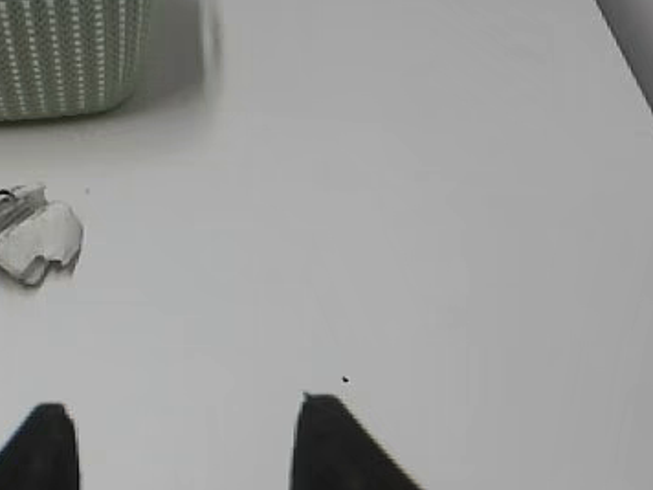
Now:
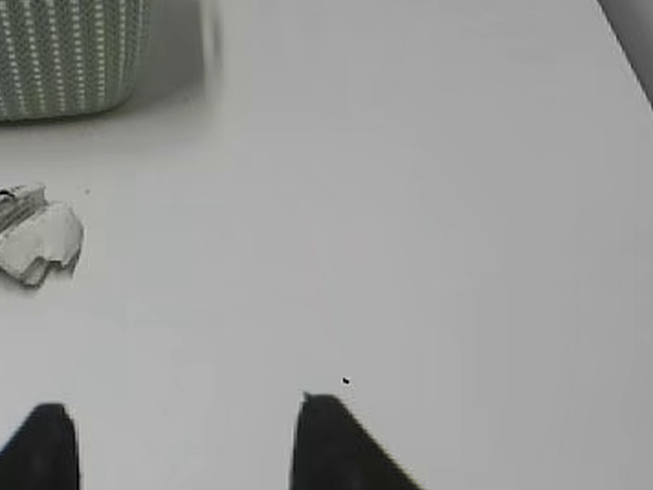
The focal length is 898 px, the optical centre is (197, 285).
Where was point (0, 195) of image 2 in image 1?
[0, 195]
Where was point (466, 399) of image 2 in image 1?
[465, 398]
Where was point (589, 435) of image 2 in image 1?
[588, 435]
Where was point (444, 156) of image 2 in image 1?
[443, 157]
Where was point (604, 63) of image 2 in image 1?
[603, 64]
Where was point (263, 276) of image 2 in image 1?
[262, 276]
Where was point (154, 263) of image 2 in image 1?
[154, 263]
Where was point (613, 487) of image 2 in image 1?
[611, 486]
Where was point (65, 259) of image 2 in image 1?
[64, 259]
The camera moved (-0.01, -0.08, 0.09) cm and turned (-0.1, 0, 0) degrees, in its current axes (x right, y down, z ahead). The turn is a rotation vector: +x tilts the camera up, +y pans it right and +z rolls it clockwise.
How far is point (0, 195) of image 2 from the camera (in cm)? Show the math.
Same point in image 1: (0, 195)
Lens distortion: small
Without the rotation = (0, 195) rotated by (0.1, 0, 0) degrees = (0, 193)
Disparity in y = 193 - 195 = -2 px, too small to triangulate
Depth by eye ≈ 42.6 cm
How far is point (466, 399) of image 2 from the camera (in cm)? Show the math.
Same point in image 1: (465, 398)
Lens distortion: small
Without the rotation = (465, 398) rotated by (0.1, 0, 0) degrees = (465, 396)
Disparity in y = 396 - 399 = -3 px, too small to triangulate
Depth by eye ≈ 38.6 cm
